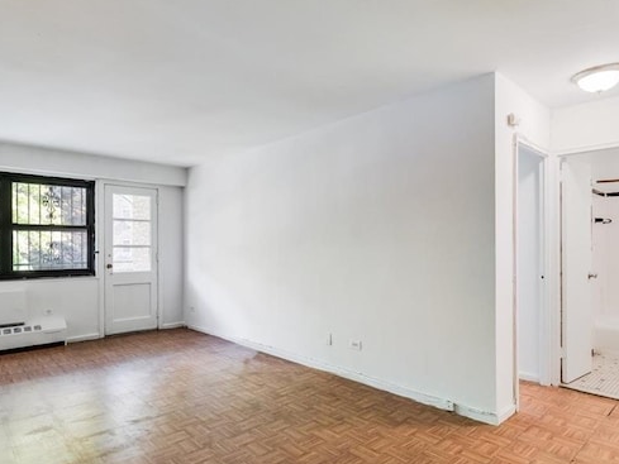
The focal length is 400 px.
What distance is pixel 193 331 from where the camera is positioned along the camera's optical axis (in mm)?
5865

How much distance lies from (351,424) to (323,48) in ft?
8.28

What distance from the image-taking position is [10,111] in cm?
346

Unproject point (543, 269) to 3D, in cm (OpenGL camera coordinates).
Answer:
(209, -34, -382)

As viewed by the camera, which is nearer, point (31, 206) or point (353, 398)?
point (353, 398)

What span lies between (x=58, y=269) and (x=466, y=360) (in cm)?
497

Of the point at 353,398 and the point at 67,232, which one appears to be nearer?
the point at 353,398

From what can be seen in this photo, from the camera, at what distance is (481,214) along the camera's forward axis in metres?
3.03

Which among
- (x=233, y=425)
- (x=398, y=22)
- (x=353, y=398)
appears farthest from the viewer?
(x=353, y=398)

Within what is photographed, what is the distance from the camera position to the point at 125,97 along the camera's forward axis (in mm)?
3242

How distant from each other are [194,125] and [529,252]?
3.45 m

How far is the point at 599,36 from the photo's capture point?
2.51 m

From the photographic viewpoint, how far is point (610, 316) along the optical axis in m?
5.55

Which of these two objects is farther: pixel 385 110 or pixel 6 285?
pixel 6 285

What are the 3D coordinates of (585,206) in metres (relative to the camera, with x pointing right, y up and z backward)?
(2.61, 0.24, -4.10)

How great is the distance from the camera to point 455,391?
10.2ft

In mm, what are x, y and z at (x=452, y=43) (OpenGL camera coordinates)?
(857, 1141, -2562)

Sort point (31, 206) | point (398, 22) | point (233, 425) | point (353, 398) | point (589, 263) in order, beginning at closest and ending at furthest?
point (398, 22) < point (233, 425) < point (353, 398) < point (589, 263) < point (31, 206)

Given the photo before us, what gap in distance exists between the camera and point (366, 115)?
378 centimetres

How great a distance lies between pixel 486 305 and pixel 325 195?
1.80m

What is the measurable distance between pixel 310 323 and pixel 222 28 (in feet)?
9.62

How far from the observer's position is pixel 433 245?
3.28 metres

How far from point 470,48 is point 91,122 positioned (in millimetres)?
3363
